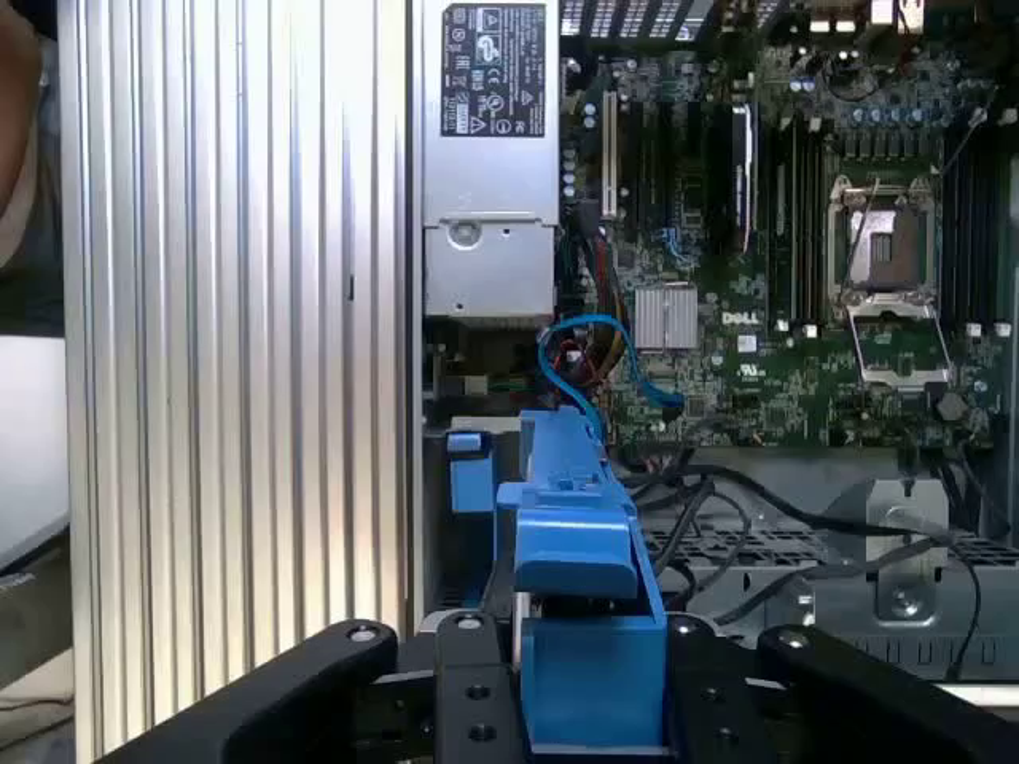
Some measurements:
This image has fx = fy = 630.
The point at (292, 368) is 0.000 meters above the tabletop.
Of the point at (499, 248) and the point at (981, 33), the point at (981, 33) is lower.
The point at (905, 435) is 0.017 meters above the tabletop.
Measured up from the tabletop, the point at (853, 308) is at 0.024 meters.
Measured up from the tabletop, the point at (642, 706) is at 0.366 meters.
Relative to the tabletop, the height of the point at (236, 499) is 0.000 meters.
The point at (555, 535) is 0.356 meters above the tabletop.
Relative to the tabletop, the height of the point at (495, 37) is 0.161 meters.
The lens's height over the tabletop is 0.469 meters.
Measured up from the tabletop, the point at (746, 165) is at 0.090 meters.
